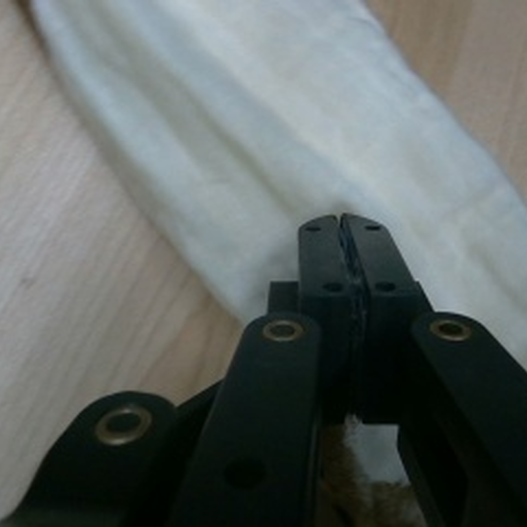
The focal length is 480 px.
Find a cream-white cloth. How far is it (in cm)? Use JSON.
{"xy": [268, 124], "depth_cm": 10.3}
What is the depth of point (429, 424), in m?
0.071
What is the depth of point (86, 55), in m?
0.104
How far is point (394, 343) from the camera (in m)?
0.080
